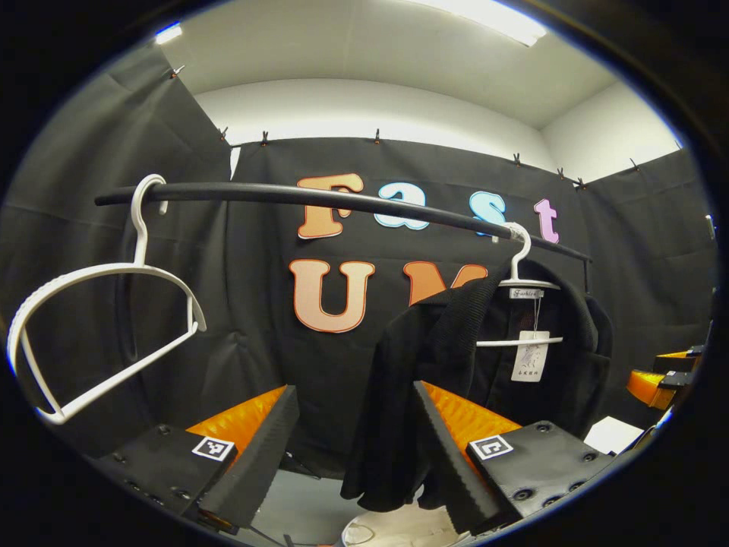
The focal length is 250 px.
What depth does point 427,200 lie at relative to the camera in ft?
3.27

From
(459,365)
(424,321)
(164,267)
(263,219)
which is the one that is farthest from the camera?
(263,219)

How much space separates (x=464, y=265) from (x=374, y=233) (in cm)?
39.5

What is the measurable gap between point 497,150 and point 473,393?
1.39 meters

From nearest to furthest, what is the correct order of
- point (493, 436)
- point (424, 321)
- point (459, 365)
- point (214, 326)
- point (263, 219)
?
1. point (493, 436)
2. point (459, 365)
3. point (424, 321)
4. point (214, 326)
5. point (263, 219)

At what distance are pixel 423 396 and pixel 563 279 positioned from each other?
301mm

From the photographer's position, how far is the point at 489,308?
12.58 inches

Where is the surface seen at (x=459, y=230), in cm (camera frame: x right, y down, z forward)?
(40.0, -20.6, 95.8)

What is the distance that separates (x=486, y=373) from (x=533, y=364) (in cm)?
7.9

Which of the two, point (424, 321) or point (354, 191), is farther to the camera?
point (354, 191)

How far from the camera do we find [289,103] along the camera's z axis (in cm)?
115.4

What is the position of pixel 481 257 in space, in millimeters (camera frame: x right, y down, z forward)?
(489, -75, 926)

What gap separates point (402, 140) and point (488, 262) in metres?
0.82

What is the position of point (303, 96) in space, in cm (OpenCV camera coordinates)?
(-39.0, -135.7, 117.2)

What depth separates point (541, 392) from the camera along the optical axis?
0.26 metres

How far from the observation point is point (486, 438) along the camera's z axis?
65mm

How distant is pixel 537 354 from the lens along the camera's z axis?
280 mm

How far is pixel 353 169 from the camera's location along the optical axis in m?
1.05

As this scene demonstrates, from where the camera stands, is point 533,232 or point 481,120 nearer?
point 533,232

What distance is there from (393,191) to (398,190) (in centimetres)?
2.3

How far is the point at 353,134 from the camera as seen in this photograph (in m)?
1.12

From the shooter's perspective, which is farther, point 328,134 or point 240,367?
point 328,134

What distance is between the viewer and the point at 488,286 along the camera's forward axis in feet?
0.99
